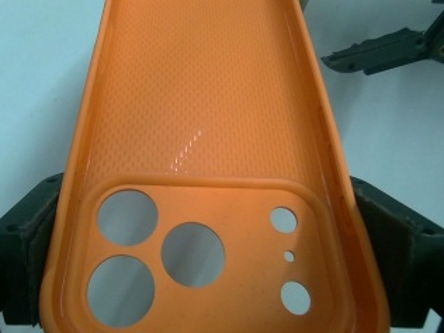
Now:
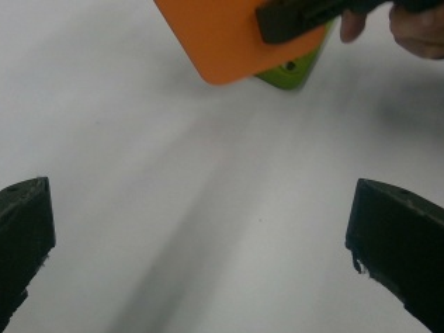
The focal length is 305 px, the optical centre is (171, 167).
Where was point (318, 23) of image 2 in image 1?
moved
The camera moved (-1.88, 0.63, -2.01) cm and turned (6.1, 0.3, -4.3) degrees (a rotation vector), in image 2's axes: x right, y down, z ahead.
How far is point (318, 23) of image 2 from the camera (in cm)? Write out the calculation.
Match in image 1: it moved, so can't triangulate
Depth by eye ~ 14.6 cm
